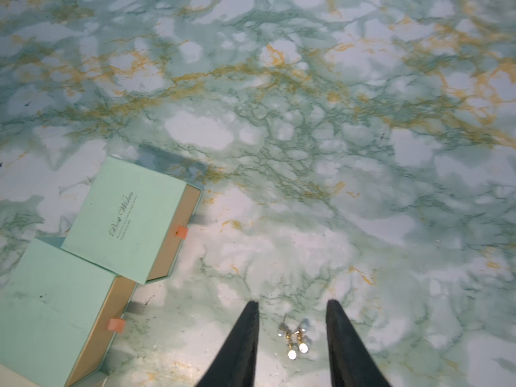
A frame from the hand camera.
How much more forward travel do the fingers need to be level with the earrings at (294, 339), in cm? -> 6.2 centimeters.
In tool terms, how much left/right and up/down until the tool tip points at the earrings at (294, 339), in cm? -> 0.7 centimeters to the right / 12.2 centimeters down.
